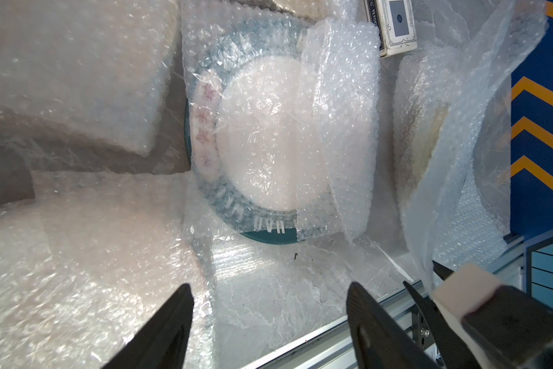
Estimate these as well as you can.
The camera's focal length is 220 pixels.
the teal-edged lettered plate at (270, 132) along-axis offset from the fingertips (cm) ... 13
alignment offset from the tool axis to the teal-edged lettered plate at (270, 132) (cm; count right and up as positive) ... [+0, +3]
